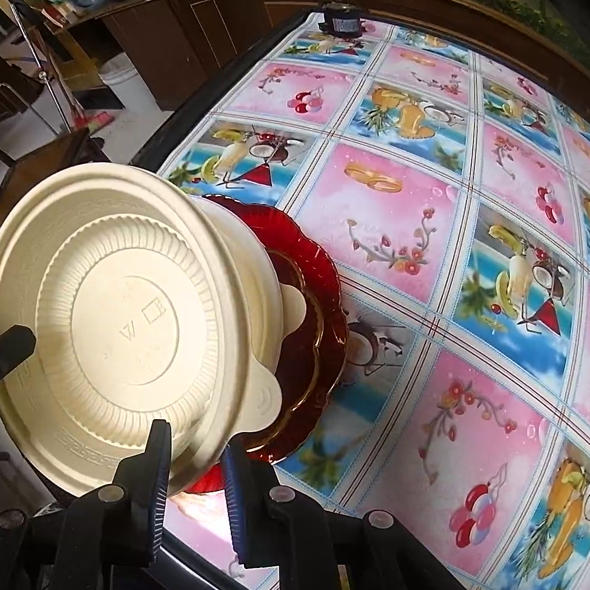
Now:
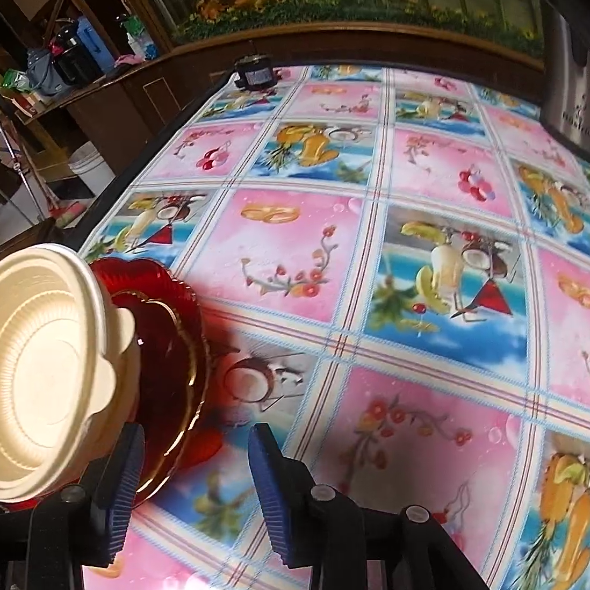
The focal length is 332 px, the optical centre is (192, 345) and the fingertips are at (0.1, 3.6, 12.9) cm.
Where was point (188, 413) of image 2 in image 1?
[315, 372]
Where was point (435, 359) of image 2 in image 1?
[501, 357]
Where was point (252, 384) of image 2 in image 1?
[359, 348]
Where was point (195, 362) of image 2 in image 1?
[322, 324]
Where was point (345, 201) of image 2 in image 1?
[442, 186]
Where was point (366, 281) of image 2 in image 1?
[458, 272]
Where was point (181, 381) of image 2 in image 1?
[309, 339]
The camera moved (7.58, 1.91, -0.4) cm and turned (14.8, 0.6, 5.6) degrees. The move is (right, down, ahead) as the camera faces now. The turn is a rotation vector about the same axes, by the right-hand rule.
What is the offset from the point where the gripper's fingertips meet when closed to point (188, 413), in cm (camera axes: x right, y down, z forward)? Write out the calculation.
Match in image 1: (315, 372)
Lens distortion: small
Corrected for the turn = (315, 372) rotated by (-14.8, -0.6, -5.6) degrees = (324, 449)
Shift in x = 324 - 188 = 136 px
Pixels from centre = 324 - 192 = 132 px
Depth = (focal length × move right - pixels from centre × move ahead) / shift = (332 × 7.58 - 132 × (-0.4)) / 136 = (2516.56 - (-52.8)) / 136 = 2569.36 / 136 = 18.9 cm
Right of the camera = (x - centre x) × depth / focal length = (188 - 192) × 18.9 / 332 = -0.2 cm
Down from the camera = (y - centre y) × depth / focal length = (413 - 345) × 18.9 / 332 = 3.9 cm
From the fingertips = (right, down, depth) - fingertips = (-0.2, 3.9, 18.9) - (0.1, 3.6, 12.9) = (-0.3, 0.3, 6.0) cm
Is that point where the fingertips would close? no
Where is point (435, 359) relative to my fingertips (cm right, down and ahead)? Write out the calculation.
Match in image 1: (501, 357)
Lens distortion: too large to triangulate
Estimated depth ≈ 16.3 cm
Right of the camera ≈ 14.9 cm
Down from the camera ≈ 0.8 cm
From the fingertips = (right, down, depth) - fingertips = (14.9, 0.8, 16.3) - (0.1, 3.6, 12.9) = (14.8, -2.8, 3.4) cm
Is that point where the fingertips would close? no
